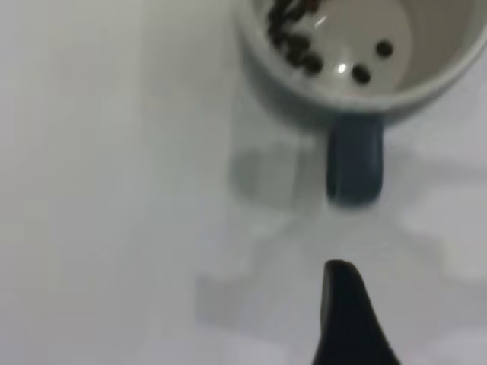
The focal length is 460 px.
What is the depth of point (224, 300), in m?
0.261
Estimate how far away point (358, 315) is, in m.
0.097
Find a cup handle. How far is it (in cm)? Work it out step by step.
Position in the image: (355, 161)
Edge pixels: (327, 158), (382, 160)
Size in the image = √((382 − 327)² + (160 − 158)²) = 55 px
Actual size ≈ 2.7 cm
Depth = focal length × actual size ÷ size in the image = 460 × 2.7 ÷ 55 = 22.6 cm
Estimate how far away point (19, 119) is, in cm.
27.5
